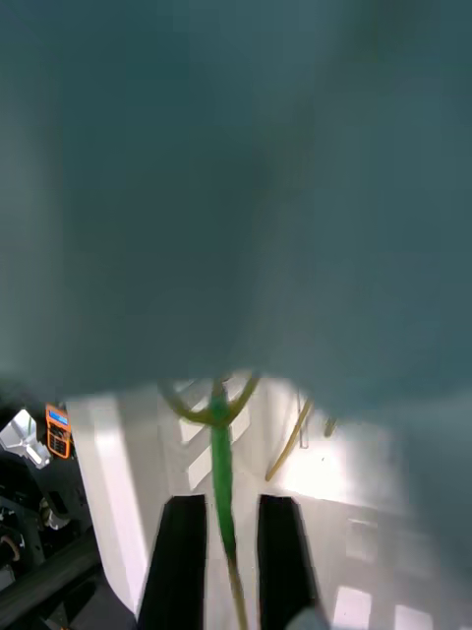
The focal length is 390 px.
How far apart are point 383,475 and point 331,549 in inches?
1.87

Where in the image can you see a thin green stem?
[222, 472]

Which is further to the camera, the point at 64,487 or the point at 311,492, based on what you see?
the point at 64,487

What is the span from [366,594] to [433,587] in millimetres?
31

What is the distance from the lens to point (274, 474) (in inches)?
9.56

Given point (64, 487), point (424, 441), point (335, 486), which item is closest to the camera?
point (424, 441)

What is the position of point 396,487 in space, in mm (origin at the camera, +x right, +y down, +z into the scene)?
(89, 95, 210)

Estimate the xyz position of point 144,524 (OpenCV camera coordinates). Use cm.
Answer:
(-3.5, 8.2, 15.0)

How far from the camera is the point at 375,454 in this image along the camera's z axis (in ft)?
0.688

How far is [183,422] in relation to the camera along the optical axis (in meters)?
0.179

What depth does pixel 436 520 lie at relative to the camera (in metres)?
0.205

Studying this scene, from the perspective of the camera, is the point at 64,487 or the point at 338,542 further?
the point at 64,487

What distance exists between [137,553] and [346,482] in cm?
12.5

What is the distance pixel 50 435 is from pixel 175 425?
1.260m

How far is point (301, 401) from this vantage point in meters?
0.220

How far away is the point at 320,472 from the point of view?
22.8cm

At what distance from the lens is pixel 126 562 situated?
0.160 meters

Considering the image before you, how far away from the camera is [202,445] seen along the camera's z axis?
183 mm

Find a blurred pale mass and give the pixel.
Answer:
(237, 177)
